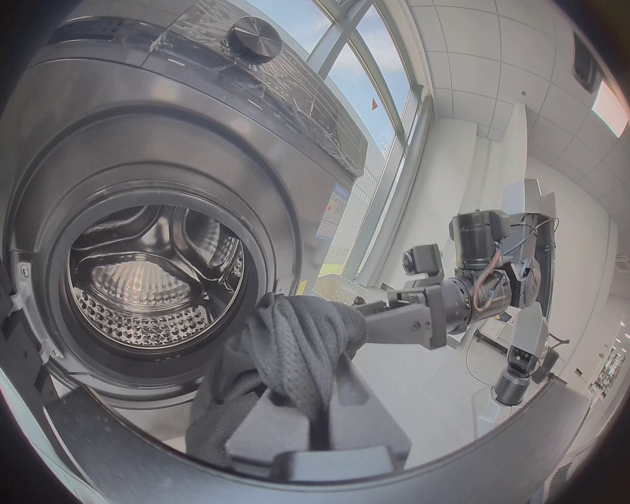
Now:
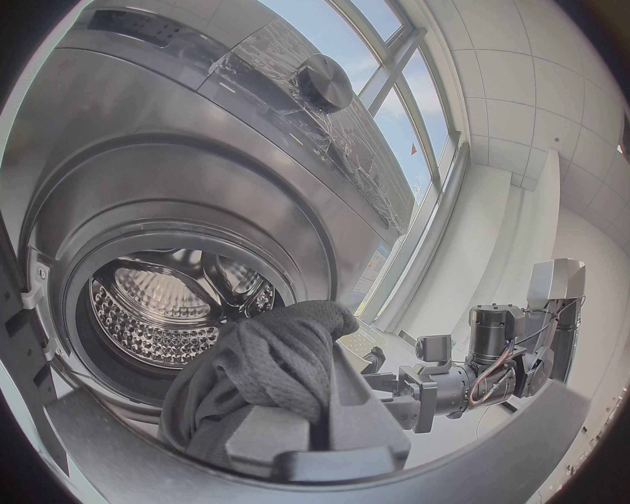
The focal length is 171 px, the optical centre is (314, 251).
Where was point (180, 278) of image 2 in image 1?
[155, 262]
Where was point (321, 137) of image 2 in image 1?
[255, 85]
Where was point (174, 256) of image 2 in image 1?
[144, 240]
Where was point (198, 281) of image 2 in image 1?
[172, 261]
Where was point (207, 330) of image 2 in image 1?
[191, 309]
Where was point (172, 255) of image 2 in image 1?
[142, 239]
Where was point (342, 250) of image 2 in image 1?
[297, 192]
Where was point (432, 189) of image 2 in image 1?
[397, 143]
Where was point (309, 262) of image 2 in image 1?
[266, 207]
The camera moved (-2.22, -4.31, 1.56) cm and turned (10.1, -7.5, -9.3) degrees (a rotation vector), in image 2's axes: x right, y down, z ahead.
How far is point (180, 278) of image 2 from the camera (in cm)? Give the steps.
In image 1: (155, 262)
Lens distortion: too large to triangulate
Estimated depth ≈ 39.2 cm
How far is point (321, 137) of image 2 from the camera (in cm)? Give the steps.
In image 1: (255, 85)
Lens distortion: too large to triangulate
Estimated depth ≈ 15.0 cm
